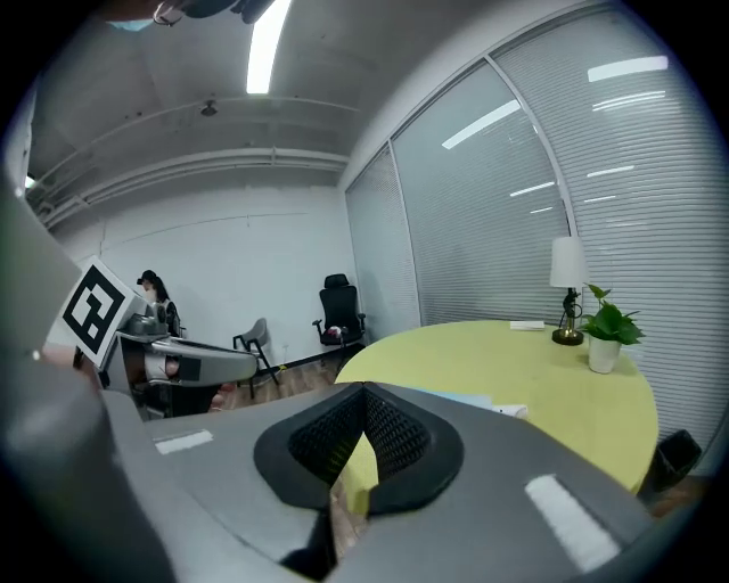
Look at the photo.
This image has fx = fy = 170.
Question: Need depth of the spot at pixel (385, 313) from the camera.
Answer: Maybe 1.91m.

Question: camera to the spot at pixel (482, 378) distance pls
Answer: Its depth is about 0.39m.

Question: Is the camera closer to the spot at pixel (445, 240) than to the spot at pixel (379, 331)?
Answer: yes

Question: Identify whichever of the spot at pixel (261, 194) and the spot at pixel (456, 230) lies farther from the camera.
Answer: The spot at pixel (261, 194) is further.

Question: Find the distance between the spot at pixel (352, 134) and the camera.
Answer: It's about 1.82m away.

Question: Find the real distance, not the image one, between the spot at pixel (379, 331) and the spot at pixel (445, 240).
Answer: Approximately 1.34m.

